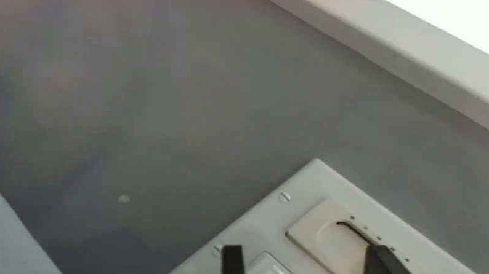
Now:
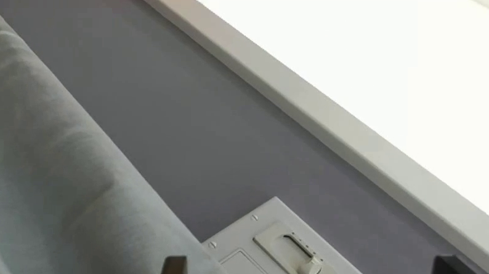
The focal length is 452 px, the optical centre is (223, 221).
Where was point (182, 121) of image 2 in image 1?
[165, 59]
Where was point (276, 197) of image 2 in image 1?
[317, 159]
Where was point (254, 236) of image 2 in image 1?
[286, 229]
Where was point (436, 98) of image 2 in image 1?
out of view
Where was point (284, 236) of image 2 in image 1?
[338, 224]
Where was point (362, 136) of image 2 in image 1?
[444, 47]
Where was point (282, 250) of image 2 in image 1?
[337, 249]
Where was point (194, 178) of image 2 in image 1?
[186, 143]
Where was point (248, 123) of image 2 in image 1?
[264, 51]
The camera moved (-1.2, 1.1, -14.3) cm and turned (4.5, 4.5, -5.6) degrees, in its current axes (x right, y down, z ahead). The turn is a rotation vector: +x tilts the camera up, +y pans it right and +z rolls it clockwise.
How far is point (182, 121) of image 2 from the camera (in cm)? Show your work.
Match in image 1: (165, 59)
Lens distortion: small
Without the rotation = (165, 59) rotated by (-4.5, -4.5, 5.6) degrees = (145, 90)
Parallax in x = 145 − 182 = -37 px
Pixels from centre = 145 − 223 = -78 px
Depth = (focal length × move right − pixels from centre × move ahead) / parallax = (452 × (-1.2) − (-78) × (-14.3)) / (-37) = (-542.4 − 1115.4) / (-37) = -1657.8 / (-37) = 44.8 cm
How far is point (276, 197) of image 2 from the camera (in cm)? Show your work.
Match in image 1: (317, 159)
Lens distortion: small
Without the rotation = (317, 159) rotated by (-4.5, -4.5, 5.6) degrees = (284, 203)
Parallax in x = 284 − 276 = 8 px, too small to triangulate
Estimated depth ≈ 39.1 cm
